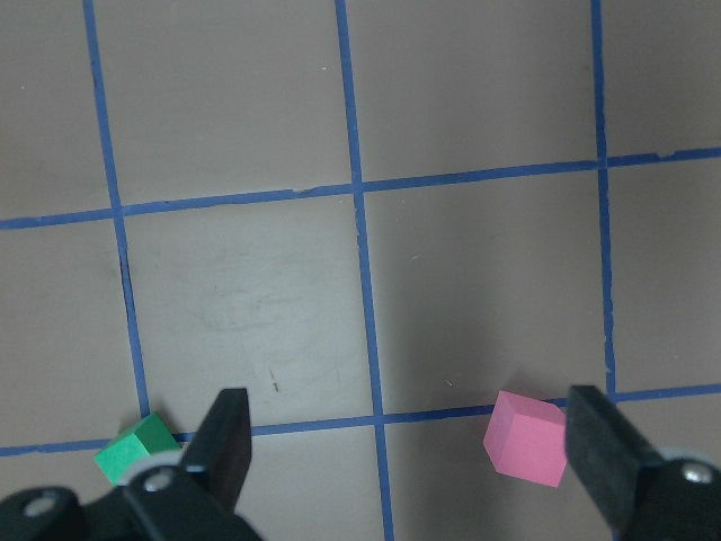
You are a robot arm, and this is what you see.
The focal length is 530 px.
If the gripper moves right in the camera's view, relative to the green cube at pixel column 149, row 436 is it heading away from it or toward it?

away from it

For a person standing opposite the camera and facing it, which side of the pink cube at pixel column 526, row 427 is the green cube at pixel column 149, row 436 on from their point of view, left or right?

right

